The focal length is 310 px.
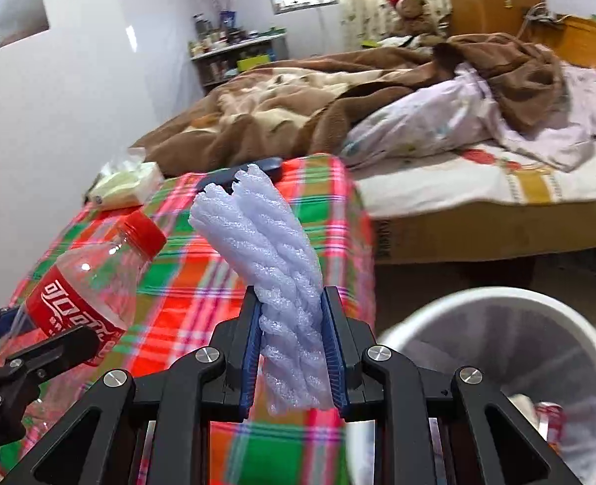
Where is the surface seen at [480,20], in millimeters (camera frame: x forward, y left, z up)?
(1251, -1158, 1332)

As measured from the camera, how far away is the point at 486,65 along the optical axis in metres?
0.64

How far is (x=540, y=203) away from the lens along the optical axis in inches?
19.23

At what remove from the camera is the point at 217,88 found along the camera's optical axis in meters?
1.27

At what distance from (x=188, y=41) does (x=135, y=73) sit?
753 mm

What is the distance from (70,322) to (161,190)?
0.47 meters

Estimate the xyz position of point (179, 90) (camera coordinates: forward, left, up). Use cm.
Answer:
(194.1, 87.2, 111.3)

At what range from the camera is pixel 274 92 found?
0.91 meters

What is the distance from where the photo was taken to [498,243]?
21.92 inches

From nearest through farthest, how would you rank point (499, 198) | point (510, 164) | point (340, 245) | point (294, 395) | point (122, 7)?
point (294, 395) < point (340, 245) < point (499, 198) < point (510, 164) < point (122, 7)

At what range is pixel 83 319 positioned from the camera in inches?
4.70

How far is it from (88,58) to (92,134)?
0.43 m

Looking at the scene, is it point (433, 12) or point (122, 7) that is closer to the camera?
point (122, 7)

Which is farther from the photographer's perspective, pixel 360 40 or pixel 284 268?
pixel 360 40

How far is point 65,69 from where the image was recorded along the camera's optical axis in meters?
0.98

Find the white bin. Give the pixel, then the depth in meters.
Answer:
[500,302], 0.233 meters

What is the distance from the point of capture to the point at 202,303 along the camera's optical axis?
0.31 meters

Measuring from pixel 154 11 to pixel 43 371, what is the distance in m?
2.37
